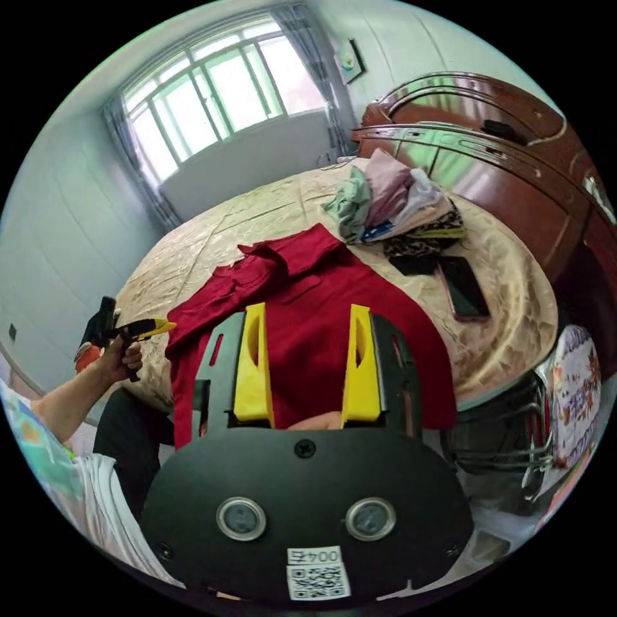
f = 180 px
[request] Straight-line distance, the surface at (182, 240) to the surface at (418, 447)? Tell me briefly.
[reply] About 152.2 cm.
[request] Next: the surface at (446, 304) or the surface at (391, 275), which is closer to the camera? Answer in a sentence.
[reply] Pretty sure it's the surface at (446, 304).
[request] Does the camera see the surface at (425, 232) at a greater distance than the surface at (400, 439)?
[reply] yes
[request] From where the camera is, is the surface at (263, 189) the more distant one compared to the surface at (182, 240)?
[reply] yes
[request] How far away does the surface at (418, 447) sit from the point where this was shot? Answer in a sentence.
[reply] The surface at (418, 447) sits about 4.2 cm away.
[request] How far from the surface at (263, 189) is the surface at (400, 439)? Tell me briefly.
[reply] About 167.4 cm.
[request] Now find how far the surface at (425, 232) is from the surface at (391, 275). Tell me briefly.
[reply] Straight line: 16.4 cm.
